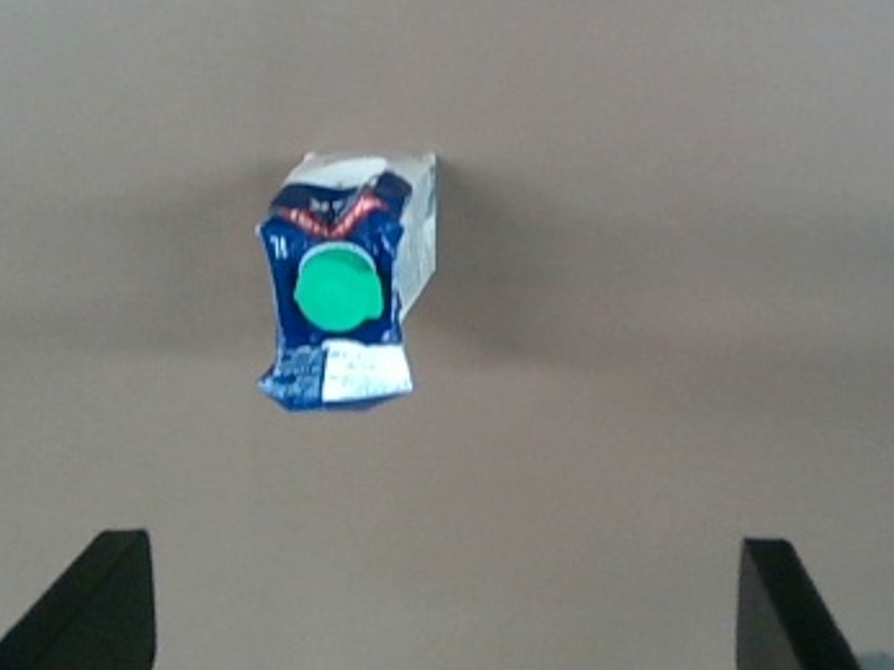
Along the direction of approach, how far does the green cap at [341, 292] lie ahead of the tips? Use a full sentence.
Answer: The fingertips would come level with the green cap at [341, 292] after a forward move of 0.24 meters.
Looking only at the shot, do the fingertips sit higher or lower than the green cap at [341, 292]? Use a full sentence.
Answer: In the shot, the fingertips appear lower than the green cap at [341, 292].
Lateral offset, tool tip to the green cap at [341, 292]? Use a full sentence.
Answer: For the fingers to line up with the green cap at [341, 292], the hand should shift 0.06 meters left.
